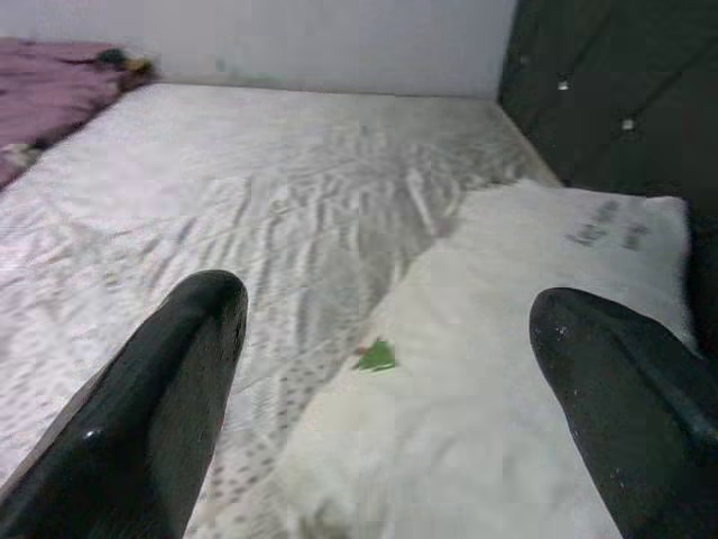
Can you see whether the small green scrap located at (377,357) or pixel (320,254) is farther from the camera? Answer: Pixel (320,254)
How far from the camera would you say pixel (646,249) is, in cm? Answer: 50.5 centimetres
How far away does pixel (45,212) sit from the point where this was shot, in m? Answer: 0.778 metres
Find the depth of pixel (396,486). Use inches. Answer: 12.3 inches
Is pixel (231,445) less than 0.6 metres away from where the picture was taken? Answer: Yes
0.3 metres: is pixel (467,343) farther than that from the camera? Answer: Yes
